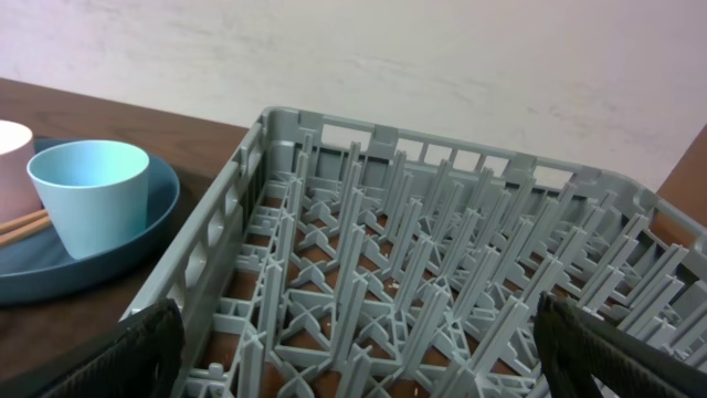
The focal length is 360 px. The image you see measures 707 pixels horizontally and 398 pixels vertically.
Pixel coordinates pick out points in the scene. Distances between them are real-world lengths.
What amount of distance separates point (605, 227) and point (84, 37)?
2.658ft

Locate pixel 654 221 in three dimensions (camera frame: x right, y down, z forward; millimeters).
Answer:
(379, 30, 442)

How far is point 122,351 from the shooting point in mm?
73

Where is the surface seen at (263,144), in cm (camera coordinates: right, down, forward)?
(-9.6, -5.9, 39.7)

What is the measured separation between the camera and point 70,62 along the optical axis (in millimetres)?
562

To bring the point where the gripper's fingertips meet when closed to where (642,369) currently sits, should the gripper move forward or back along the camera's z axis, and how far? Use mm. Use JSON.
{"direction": "back", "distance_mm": 35}

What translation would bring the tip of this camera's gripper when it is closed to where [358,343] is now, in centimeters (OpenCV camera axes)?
(0.7, 7.8, 18.2)

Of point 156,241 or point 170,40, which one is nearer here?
point 156,241

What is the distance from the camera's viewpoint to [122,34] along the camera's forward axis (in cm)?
53.8

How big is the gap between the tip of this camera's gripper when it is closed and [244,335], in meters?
0.195

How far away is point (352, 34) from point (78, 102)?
1.447ft

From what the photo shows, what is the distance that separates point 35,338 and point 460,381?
0.289 m

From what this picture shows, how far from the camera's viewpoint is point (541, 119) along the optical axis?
575 millimetres

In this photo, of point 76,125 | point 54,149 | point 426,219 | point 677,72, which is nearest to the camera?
point 54,149

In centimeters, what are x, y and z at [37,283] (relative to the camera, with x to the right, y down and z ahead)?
(-20.5, 5.6, 23.3)

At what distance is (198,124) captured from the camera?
57.9 cm

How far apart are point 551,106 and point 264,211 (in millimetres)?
474

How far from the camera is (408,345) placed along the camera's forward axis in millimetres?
262

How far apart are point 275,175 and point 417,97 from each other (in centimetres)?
26.4

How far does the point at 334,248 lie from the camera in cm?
37.3

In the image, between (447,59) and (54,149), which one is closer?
(54,149)

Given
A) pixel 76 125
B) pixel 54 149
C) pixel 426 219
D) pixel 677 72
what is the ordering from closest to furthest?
pixel 54 149 → pixel 426 219 → pixel 76 125 → pixel 677 72

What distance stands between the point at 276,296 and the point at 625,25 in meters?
0.603

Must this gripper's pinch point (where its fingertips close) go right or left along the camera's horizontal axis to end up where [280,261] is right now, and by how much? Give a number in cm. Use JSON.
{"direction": "left", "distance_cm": 5.3}

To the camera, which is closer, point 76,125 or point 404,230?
point 404,230

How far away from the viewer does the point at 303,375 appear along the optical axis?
9.33 inches

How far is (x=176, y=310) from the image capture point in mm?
95
